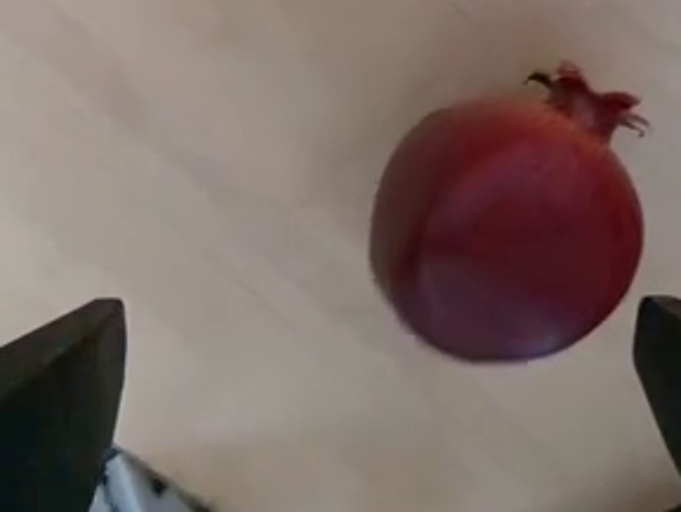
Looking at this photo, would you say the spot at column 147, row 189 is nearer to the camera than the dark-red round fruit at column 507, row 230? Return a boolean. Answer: false
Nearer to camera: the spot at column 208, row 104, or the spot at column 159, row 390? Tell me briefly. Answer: Should be the spot at column 208, row 104.
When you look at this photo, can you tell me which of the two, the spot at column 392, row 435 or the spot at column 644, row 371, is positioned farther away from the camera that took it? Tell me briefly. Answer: Looks like the spot at column 392, row 435.
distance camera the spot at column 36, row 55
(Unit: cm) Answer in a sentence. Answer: It's roughly 15.0 cm from the lens.
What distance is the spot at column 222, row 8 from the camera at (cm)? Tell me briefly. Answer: 14.2 cm or so.
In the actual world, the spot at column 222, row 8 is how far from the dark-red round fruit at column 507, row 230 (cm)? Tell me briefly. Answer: Straight line: 6.8 cm.
